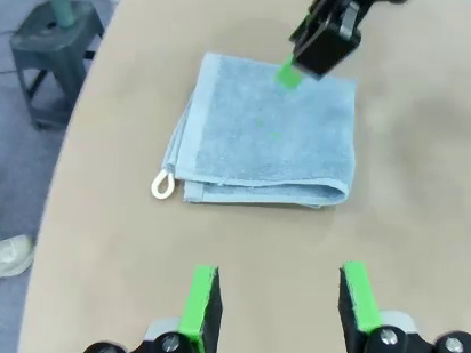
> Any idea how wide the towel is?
7.7 inches
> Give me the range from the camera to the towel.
17.6 inches
